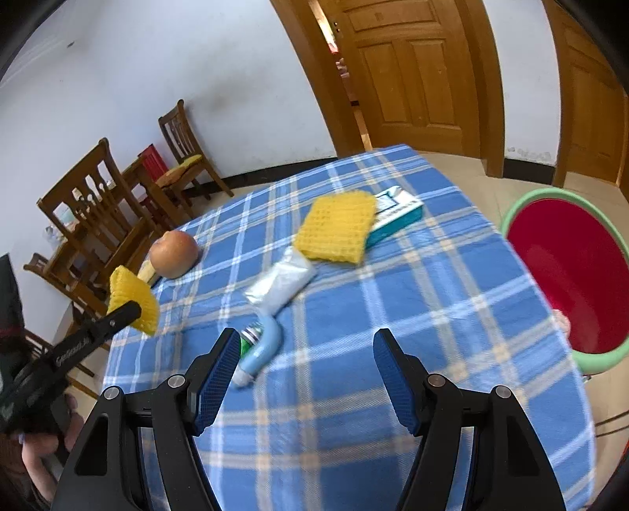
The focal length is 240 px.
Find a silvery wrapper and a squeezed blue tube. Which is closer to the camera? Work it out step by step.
Silvery wrapper: at (282, 281), depth ≈ 21.8 cm
Squeezed blue tube: at (260, 353), depth ≈ 18.6 cm
Depths: 18.6 < 21.8
Closer to the camera: squeezed blue tube
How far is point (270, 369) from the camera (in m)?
0.190
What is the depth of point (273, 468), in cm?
13.3
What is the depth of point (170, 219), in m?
1.263
